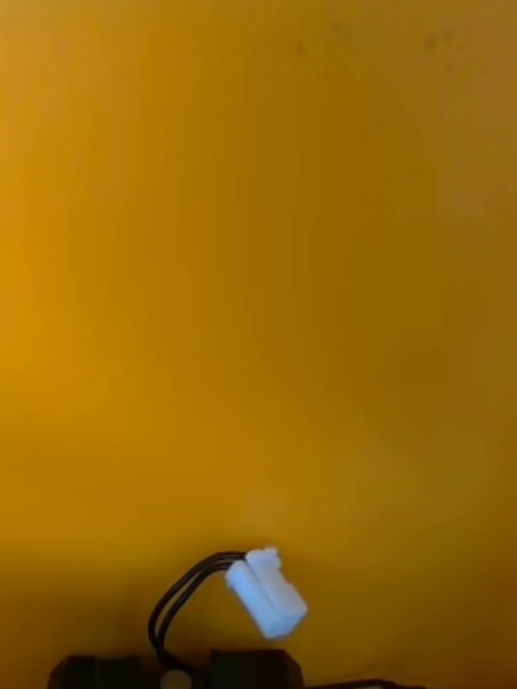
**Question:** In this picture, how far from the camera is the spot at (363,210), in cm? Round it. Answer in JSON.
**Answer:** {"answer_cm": 7}

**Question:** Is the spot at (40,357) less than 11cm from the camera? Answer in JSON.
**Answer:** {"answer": true}

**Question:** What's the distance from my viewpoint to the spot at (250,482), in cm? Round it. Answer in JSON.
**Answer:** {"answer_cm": 8}

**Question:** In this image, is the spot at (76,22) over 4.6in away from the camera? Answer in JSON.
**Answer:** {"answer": false}

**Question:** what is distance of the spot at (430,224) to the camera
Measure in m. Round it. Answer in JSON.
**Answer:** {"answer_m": 0.07}

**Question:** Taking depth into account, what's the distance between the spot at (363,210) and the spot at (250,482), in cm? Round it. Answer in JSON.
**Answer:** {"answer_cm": 3}

